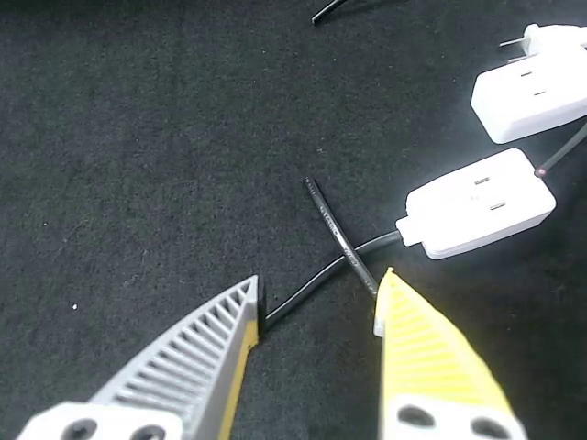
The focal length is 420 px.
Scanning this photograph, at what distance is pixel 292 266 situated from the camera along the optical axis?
0.605ft

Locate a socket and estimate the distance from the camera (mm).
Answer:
(481, 204), 162 mm

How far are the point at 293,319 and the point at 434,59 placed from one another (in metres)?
0.150

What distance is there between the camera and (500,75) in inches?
7.23

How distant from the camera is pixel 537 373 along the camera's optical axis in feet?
0.506

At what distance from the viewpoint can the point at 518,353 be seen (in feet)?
0.518

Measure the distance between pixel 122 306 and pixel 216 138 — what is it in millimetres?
94

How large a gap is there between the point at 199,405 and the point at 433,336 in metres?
0.062

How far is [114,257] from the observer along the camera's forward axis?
20.0 centimetres

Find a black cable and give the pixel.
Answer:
(323, 273)

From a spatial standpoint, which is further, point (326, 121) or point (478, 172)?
point (326, 121)

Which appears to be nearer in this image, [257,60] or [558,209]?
[558,209]

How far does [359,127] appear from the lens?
0.680ft

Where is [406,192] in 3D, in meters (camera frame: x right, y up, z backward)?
(0.056, 0.010, -0.190)

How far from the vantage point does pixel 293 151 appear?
208 millimetres

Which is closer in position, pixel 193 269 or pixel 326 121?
pixel 193 269

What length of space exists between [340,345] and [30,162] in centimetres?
19.2

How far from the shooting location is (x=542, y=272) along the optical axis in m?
0.168

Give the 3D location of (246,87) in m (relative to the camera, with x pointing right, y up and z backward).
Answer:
(-0.021, 0.069, -0.229)
